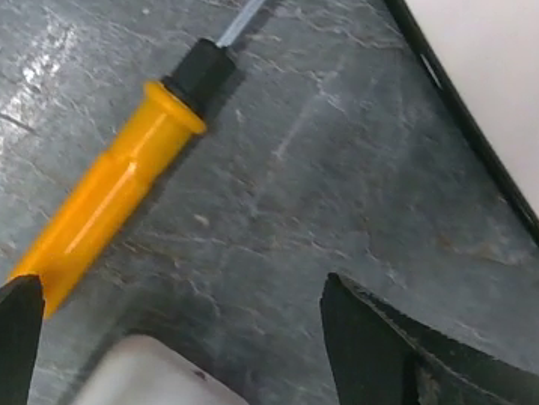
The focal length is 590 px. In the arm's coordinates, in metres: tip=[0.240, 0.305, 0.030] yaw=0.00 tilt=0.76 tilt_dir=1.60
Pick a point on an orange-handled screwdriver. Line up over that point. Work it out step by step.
Orange-handled screwdriver: at (166, 119)
Going straight down, the gripper lands at: (181, 273)
Error right in the picture ≈ -0.003 m
Error up in the picture ≈ 0.043 m
Picture right, in the arm's axes = (cos(yaw), sin(yaw)) = (cos(0.00), sin(0.00)) = (1.000, 0.000)
Picture up, in the arm's axes = (-sin(yaw), cos(yaw)) = (0.000, 1.000)
Move = error right * picture right + error up * picture up = -0.003 * (1.000, 0.000) + 0.043 * (0.000, 1.000) = (-0.003, 0.043) m
Goal = tip + move = (0.240, 0.305) + (-0.003, 0.043) = (0.237, 0.348) m
Length of the move = sqrt((-0.003)^2 + 0.043^2) = 0.043 m
Lined up already (within 0.02 m)? 0.043 >= 0.02, so no
